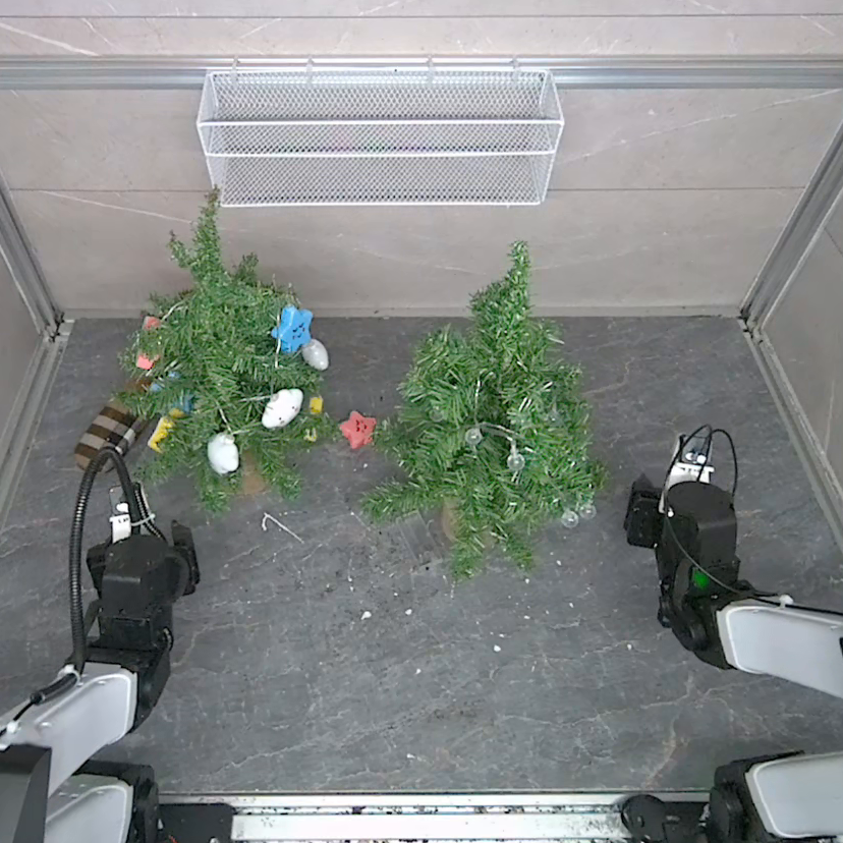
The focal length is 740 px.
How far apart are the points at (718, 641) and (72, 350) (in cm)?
99.2
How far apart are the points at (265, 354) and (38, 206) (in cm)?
53.8
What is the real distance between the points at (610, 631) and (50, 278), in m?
0.99
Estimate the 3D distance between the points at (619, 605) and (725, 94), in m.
0.68
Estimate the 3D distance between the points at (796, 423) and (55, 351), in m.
1.19
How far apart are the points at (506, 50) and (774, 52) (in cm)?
33.8
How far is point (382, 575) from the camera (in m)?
0.94
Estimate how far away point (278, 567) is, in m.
0.95
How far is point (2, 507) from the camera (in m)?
1.03
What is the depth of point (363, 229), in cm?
114.8
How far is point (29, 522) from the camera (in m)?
0.99
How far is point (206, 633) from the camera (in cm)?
89.5
